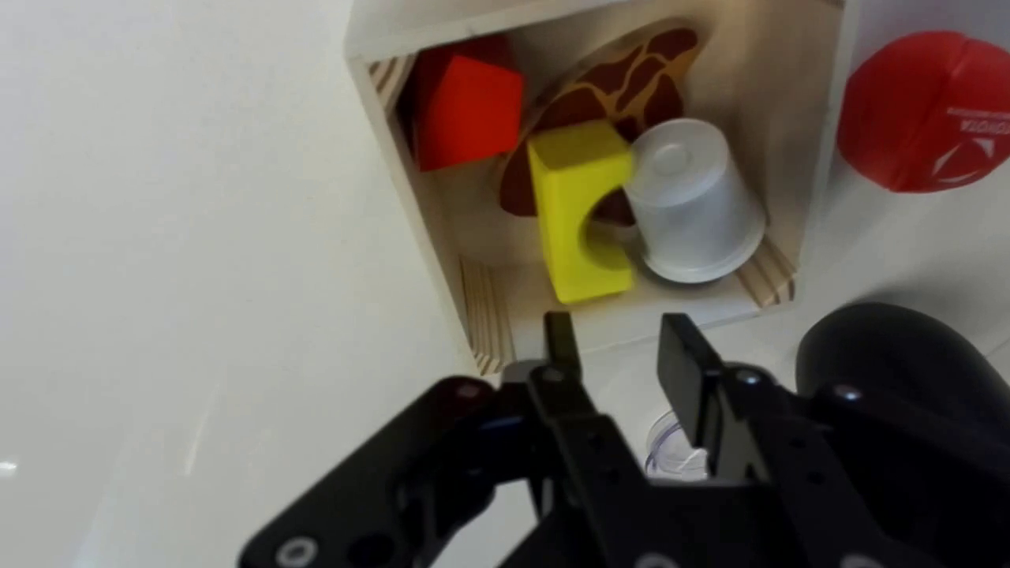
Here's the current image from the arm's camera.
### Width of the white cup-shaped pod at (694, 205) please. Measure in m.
0.039 m

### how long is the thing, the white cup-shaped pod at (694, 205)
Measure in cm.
6.1 cm

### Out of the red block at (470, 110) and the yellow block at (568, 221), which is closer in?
the red block

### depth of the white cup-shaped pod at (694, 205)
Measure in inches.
7.7 in

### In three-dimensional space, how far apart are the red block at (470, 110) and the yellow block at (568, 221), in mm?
55 mm

